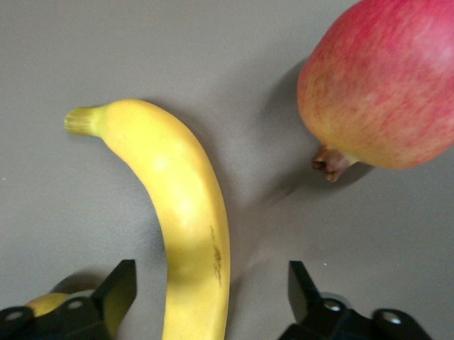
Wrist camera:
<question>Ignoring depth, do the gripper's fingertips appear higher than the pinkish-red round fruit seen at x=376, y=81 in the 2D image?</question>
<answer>No</answer>
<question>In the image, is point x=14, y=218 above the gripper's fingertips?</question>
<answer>Yes</answer>
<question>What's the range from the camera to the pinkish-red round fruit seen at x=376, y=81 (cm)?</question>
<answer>9.6 centimetres</answer>
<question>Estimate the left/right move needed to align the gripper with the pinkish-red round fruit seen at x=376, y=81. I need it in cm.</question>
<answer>6.2 centimetres to the right</answer>
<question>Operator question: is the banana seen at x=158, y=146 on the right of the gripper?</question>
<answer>No</answer>
